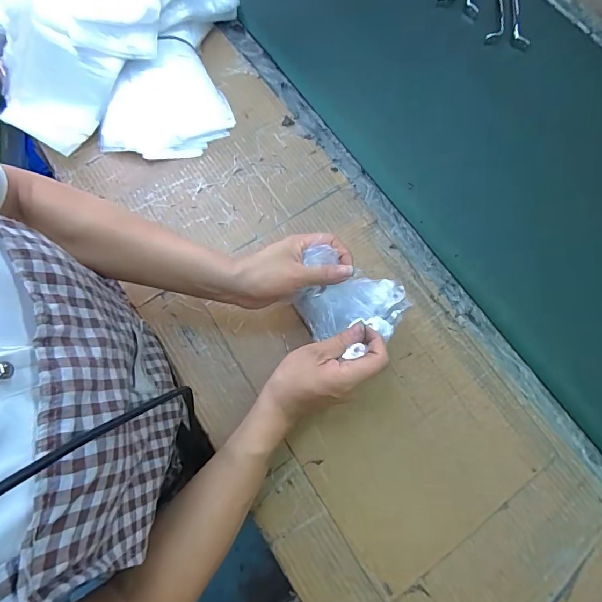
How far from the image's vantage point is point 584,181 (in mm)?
598

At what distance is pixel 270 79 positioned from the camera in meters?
0.595

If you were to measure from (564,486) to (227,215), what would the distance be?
0.514 meters

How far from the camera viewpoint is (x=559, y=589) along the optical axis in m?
0.403

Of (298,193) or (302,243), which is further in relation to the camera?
(298,193)

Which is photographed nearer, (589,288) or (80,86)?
(80,86)

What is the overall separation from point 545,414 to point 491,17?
635 mm

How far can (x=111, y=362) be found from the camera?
11.15 inches

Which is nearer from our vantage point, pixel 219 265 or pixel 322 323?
pixel 219 265

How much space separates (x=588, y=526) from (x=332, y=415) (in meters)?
0.298

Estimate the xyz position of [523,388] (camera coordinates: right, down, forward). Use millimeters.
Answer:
(266, 103, 454)

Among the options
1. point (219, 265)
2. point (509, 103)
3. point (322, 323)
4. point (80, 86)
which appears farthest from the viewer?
point (509, 103)

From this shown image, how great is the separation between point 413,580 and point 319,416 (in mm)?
184

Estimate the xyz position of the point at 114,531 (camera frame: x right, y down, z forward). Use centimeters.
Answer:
(-12.4, 15.4, 28.1)

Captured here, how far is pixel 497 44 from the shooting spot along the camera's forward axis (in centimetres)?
60.0

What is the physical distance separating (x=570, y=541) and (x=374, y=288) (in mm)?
339

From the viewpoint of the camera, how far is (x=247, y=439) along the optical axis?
1.253ft

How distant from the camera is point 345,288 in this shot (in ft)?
1.420

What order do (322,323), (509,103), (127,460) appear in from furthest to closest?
(509,103) → (322,323) → (127,460)

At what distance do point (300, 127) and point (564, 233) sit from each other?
46.5 centimetres

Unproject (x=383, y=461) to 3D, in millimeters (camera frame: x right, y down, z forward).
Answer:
(94, 177, 441)

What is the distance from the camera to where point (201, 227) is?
0.519 m

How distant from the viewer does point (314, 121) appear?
56.7 centimetres
